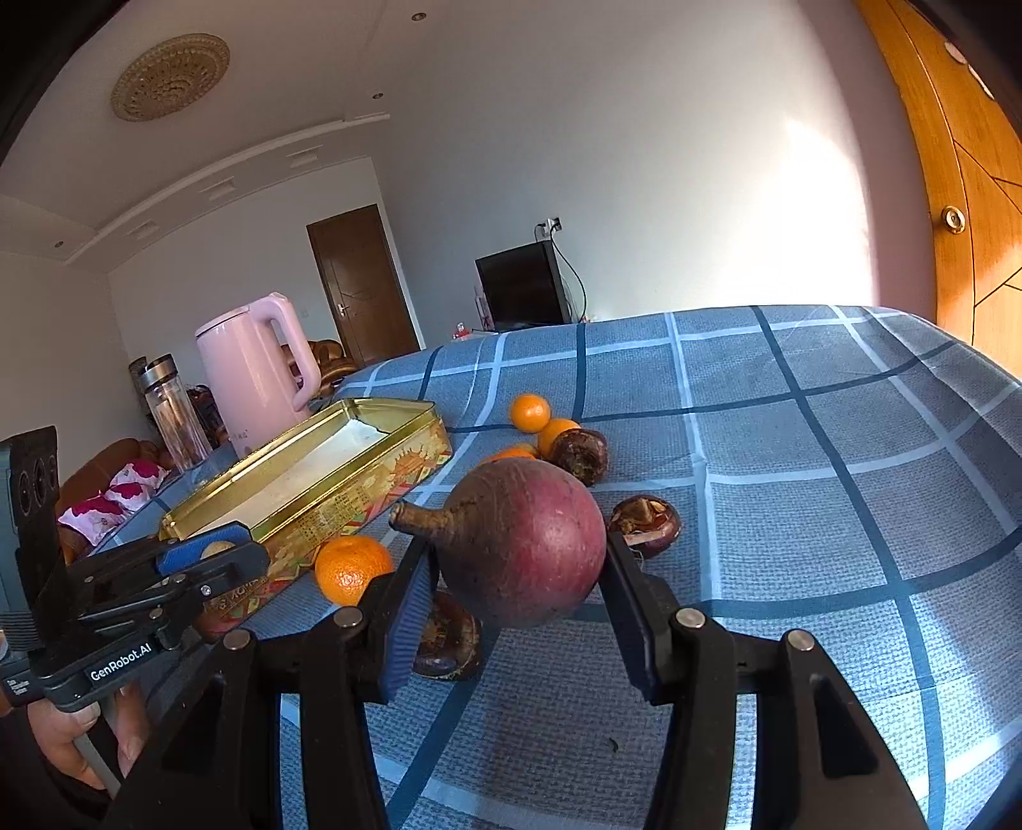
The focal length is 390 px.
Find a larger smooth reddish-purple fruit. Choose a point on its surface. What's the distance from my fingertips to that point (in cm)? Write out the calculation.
Where the fingertips would meet: pixel (519, 547), depth ≈ 12.9 cm
Larger smooth reddish-purple fruit: pixel (519, 537), depth ≈ 9.0 cm
Ahead = object depth - fingertip depth = 9.0 - 12.9 = -3.9 cm
Right of the fingertips ≈ 0.0 cm
Down from the fingertips ≈ -1.4 cm
Straight-line distance = √(ahead² + right² + down²) = √((-3.9)² + 0.0² + (-1.4)²) = 4.1 cm
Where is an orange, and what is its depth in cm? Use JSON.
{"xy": [349, 563], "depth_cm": 19.5}
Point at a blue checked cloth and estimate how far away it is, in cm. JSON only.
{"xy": [835, 456], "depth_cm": 20.4}
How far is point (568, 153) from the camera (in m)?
1.433
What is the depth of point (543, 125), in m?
1.442
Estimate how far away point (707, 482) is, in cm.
22.7
